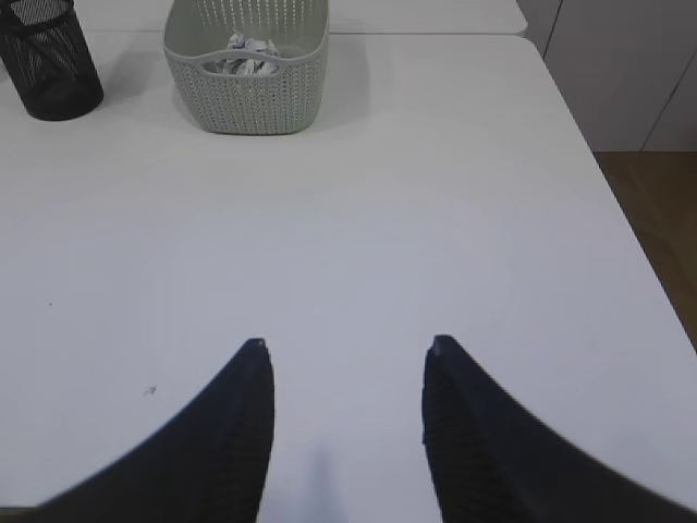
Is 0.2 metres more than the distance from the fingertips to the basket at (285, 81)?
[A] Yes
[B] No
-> B
